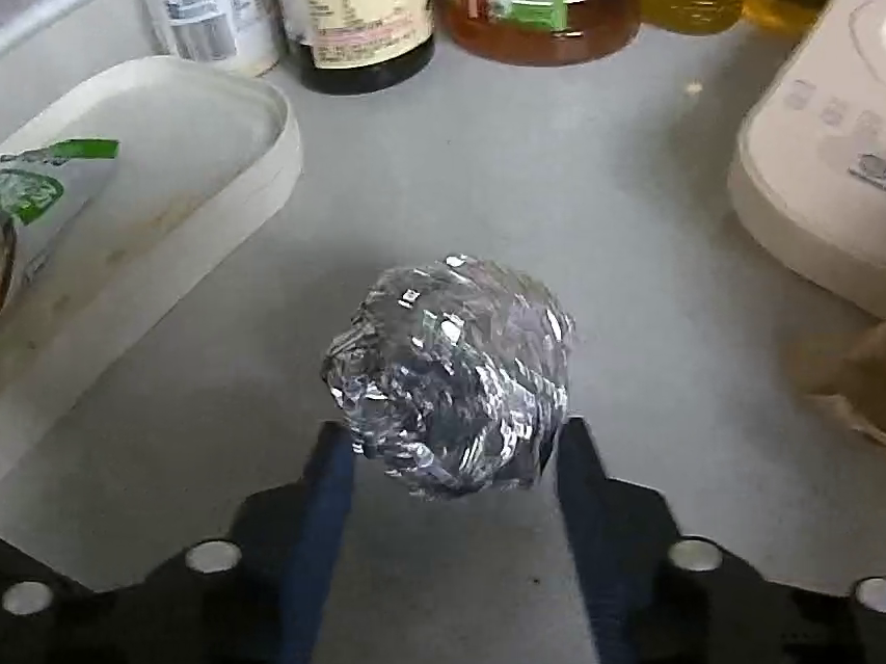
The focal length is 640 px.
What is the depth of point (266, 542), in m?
0.080
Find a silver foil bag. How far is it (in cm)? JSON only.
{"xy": [448, 368], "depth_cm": 10.7}
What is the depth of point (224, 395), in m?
0.154
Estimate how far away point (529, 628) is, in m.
0.112
